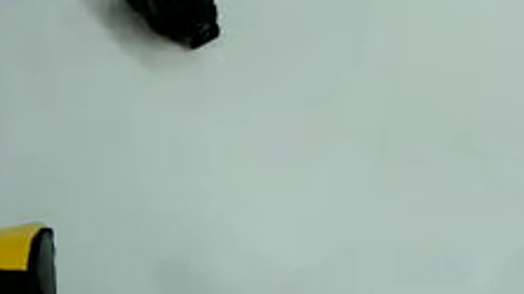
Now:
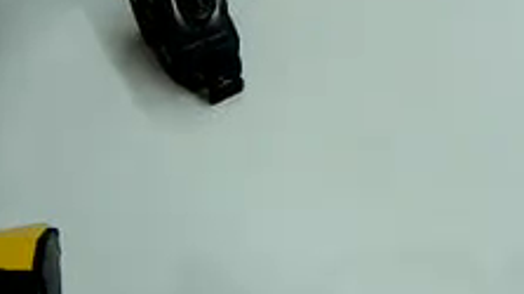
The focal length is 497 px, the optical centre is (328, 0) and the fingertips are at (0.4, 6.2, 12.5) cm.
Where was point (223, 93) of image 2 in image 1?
[203, 38]
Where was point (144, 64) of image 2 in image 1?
[127, 21]
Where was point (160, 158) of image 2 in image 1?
[144, 103]
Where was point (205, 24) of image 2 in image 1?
out of view
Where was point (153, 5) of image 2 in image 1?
out of view
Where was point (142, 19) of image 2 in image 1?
out of view
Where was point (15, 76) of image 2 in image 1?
[10, 43]
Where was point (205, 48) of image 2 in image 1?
out of view
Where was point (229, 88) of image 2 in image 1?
[208, 33]
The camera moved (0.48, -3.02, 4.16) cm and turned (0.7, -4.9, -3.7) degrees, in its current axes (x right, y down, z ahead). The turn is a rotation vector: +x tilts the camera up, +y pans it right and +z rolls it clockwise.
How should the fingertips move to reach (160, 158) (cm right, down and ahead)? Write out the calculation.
In image 1: (144, 103)
Lens distortion: too large to triangulate
Depth by eye ~ 24.5 cm
Right of the camera ~ -8.9 cm
Down from the camera ~ 8.4 cm
From the fingertips = (right, down, depth) - fingertips = (-8.9, 8.4, 24.5) - (0.4, 6.2, 12.5) = (-9.3, 2.2, 12.0) cm
Would the fingertips close on that exact spot? no
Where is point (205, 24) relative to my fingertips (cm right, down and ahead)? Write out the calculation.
In image 1: out of view, so can't triangulate
Depth by eye ~ 27.4 cm
Right of the camera = (x - centre x) * depth / focal length = (205 - 328) * 27.4 / 497 = -6.8 cm
Down from the camera = (y - centre y) * depth / focal length = (24 - 0) * 27.4 / 497 = 1.3 cm
From the fingertips = (right, down, depth) - fingertips = (-6.8, 1.3, 27.4) - (0.4, 6.2, 12.5) = (-7.2, -4.9, 14.9) cm
Would the fingertips close on that exact spot? no
